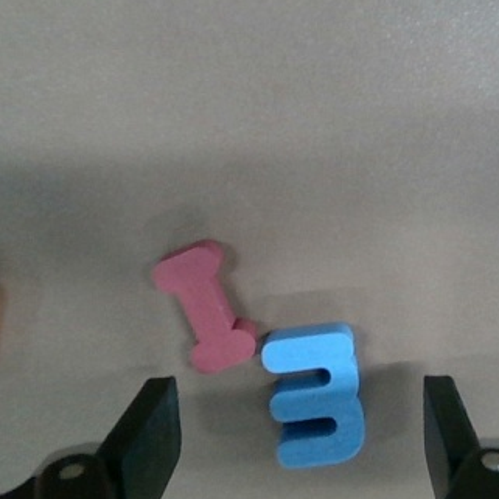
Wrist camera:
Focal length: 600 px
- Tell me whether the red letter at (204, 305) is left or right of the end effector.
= left
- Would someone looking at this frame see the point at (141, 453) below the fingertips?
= yes
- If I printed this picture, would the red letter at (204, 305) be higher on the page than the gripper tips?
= yes
